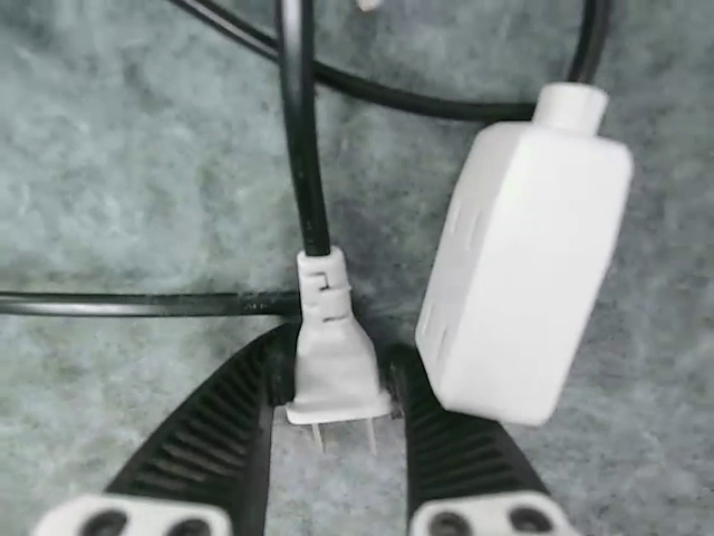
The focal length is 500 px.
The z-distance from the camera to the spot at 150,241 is 11 centimetres.
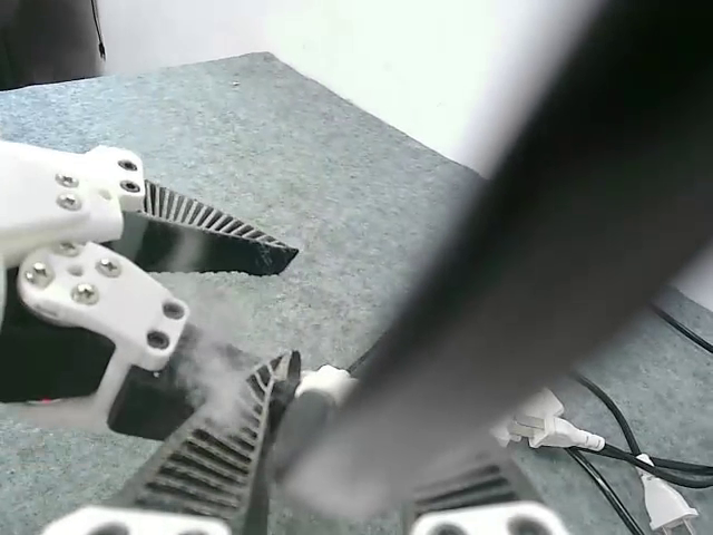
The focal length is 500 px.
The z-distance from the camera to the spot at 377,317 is 35 centimetres.
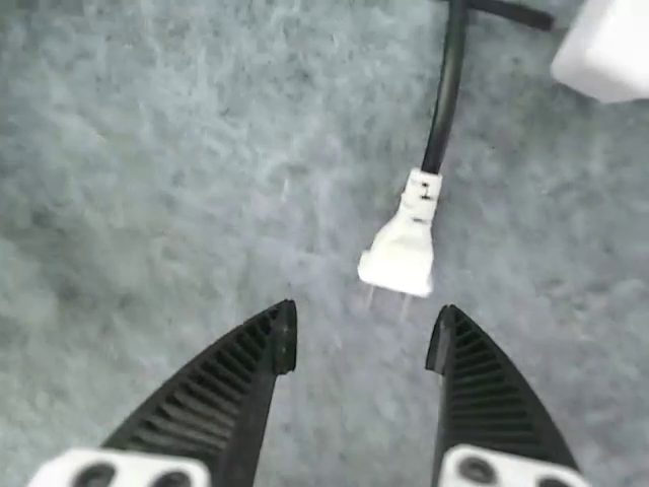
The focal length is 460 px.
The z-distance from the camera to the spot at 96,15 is 13 centimetres.
